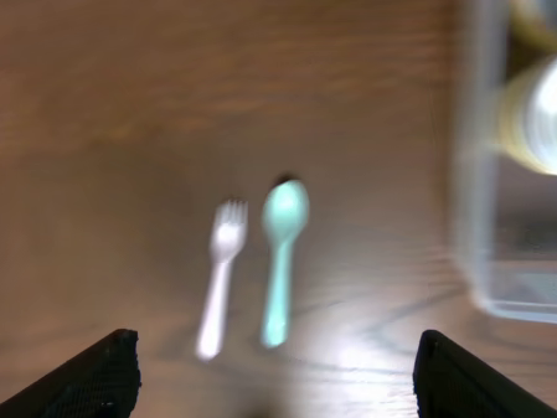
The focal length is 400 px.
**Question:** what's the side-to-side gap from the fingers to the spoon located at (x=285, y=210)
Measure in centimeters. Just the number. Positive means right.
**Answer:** +1.4

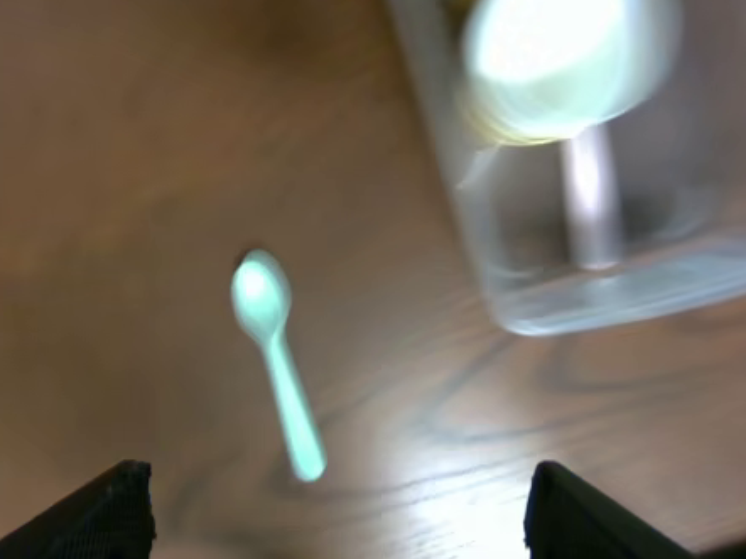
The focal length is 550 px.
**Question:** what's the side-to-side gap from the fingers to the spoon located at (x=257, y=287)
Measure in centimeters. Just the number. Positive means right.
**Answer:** -5.1

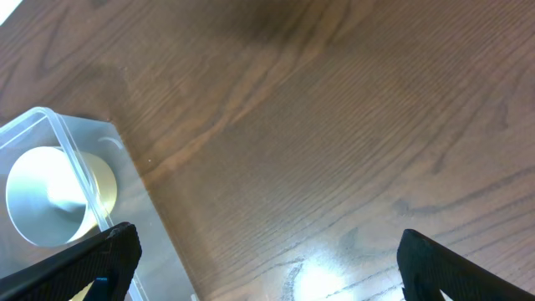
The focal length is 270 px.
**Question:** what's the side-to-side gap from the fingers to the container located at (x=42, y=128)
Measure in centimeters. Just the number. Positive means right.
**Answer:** -25.3

